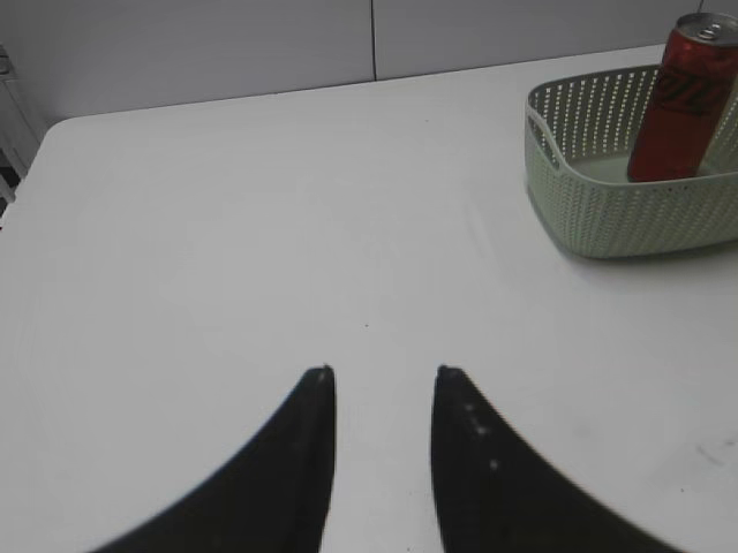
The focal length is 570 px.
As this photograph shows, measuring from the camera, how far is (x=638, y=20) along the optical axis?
2.312 ft

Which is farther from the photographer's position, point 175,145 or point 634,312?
point 175,145

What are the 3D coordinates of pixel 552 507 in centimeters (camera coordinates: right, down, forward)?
(2.3, 3.1, 7.1)

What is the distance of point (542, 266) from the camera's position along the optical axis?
0.45 m

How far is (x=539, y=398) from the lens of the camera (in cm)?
36.9

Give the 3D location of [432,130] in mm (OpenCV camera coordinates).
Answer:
(68, -134, 600)

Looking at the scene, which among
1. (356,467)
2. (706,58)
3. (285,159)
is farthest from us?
(285,159)

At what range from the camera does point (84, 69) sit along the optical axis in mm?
624

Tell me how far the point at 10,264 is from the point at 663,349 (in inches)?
20.09

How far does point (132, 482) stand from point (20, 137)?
1.608 feet

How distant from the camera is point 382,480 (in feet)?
1.10

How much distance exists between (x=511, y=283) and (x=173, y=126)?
414mm

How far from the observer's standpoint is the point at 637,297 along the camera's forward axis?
42.7cm

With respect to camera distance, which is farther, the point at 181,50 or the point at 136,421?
the point at 181,50

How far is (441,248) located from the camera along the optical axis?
0.47 m

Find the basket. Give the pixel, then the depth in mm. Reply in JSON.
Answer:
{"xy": [600, 202], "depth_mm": 392}

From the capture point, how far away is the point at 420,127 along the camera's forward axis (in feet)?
1.99

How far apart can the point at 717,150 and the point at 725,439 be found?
288mm
